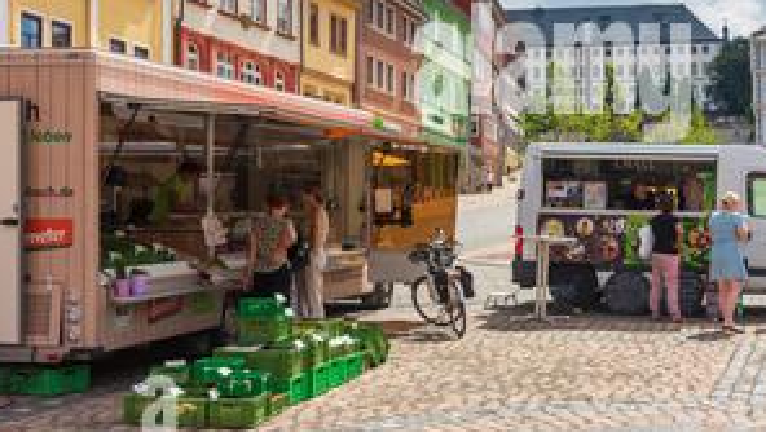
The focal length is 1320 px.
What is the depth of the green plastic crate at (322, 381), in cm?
1107.8
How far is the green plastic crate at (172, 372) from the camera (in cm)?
1034.4
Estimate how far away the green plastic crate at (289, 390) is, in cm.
1059.4
